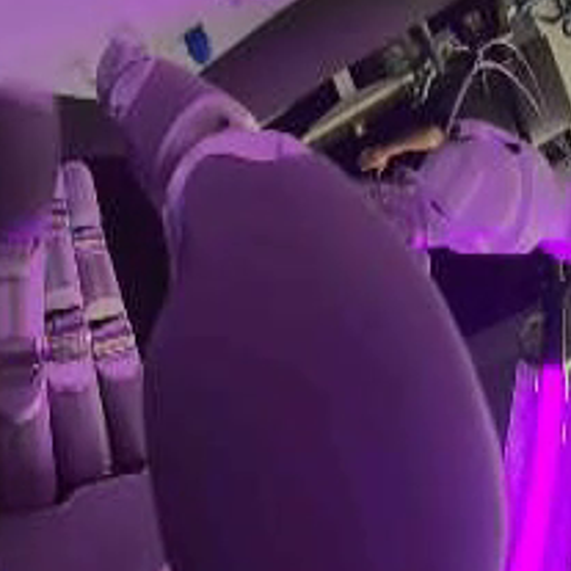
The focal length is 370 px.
- Please identify which of the spot at pixel x=266, y=48 and the spot at pixel x=299, y=1 is nearest the camera.
= spot at pixel x=299, y=1
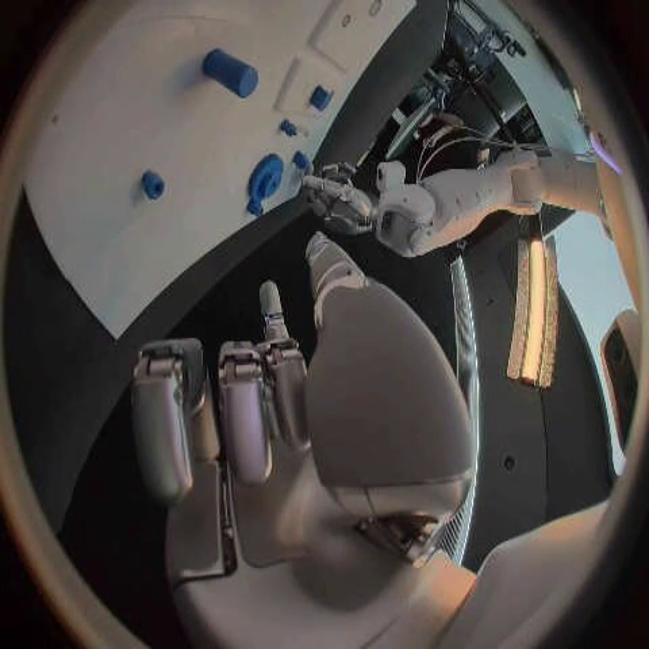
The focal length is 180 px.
- Please identify which of the spot at pixel x=157, y=279 and the spot at pixel x=273, y=156 is nearest the camera.
= spot at pixel x=157, y=279
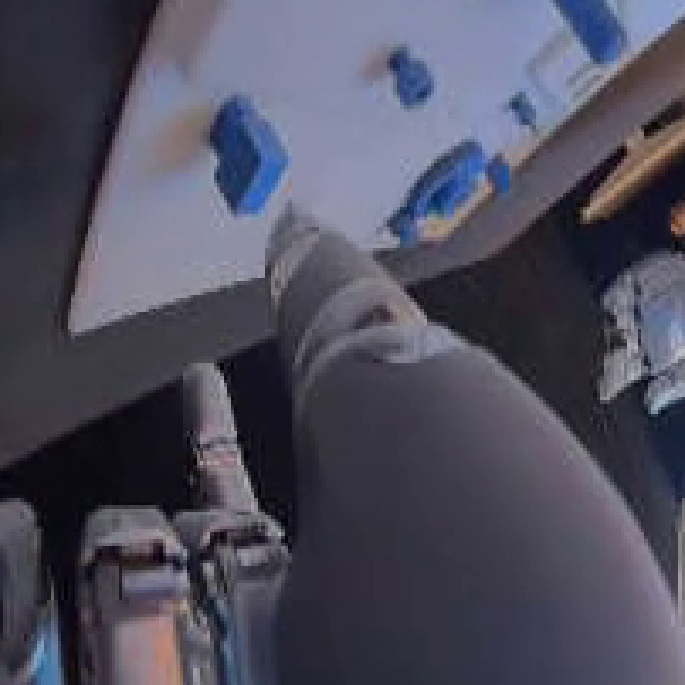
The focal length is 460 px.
- Please identify which of the spot at pixel x=49, y=174 and the spot at pixel x=123, y=381 is nearest the camera.
= spot at pixel x=49, y=174
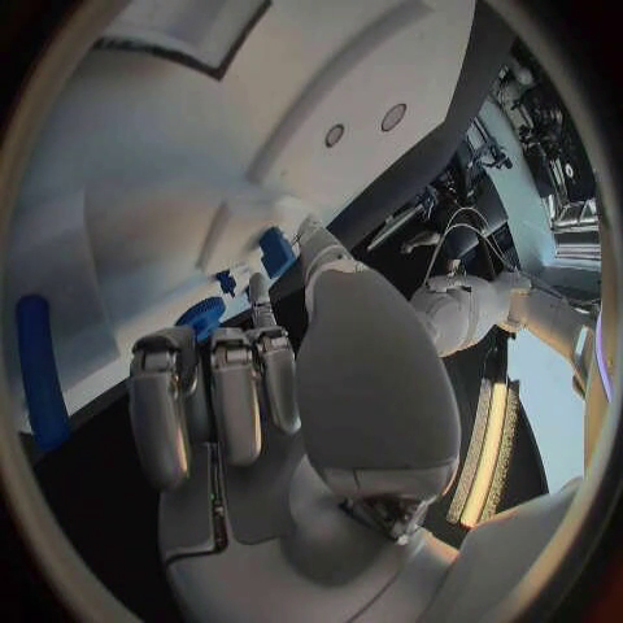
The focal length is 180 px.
- Please identify which of the spot at pixel x=383, y=143 and the spot at pixel x=332, y=226 is nearest the camera.
= spot at pixel x=383, y=143
